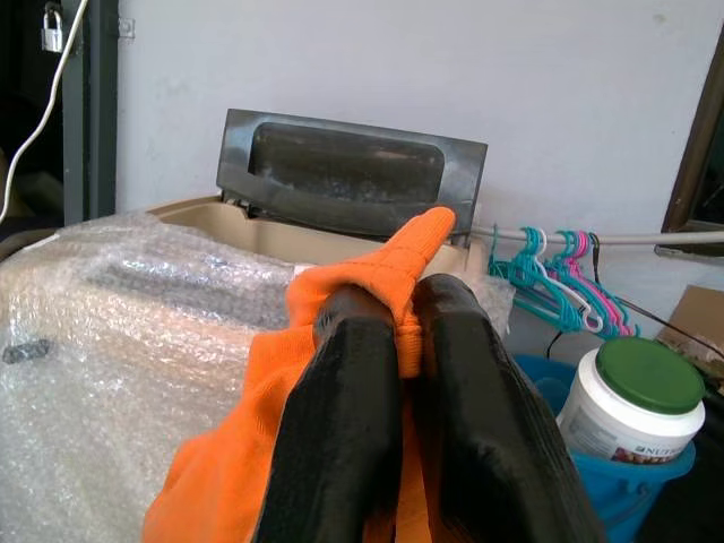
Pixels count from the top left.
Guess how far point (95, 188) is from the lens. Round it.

It's 96 cm away.

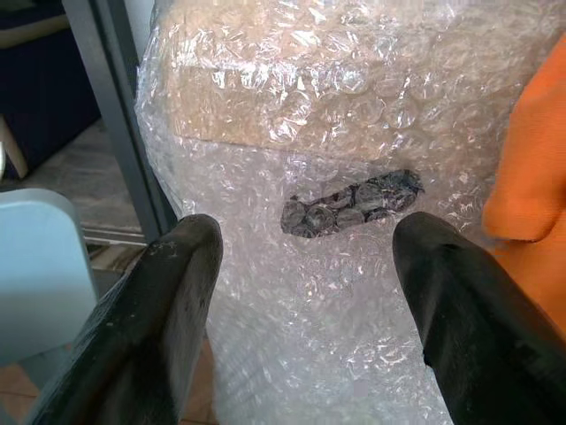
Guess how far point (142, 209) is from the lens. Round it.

It's 83 cm away.

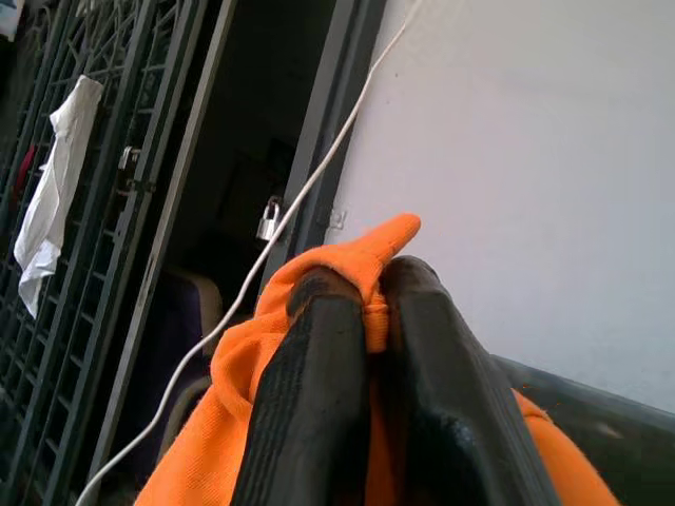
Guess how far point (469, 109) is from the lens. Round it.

It's 72 cm away.

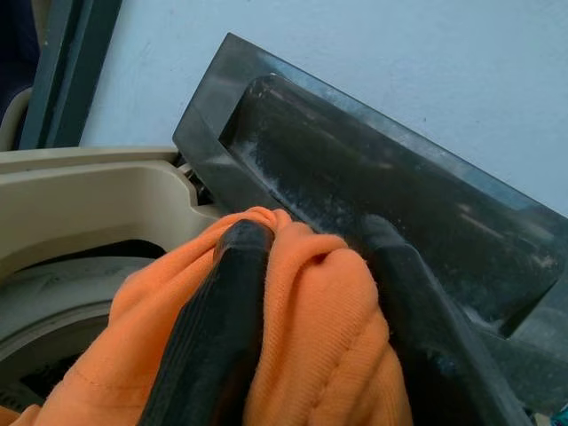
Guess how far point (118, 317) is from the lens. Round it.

It's 9 cm away.

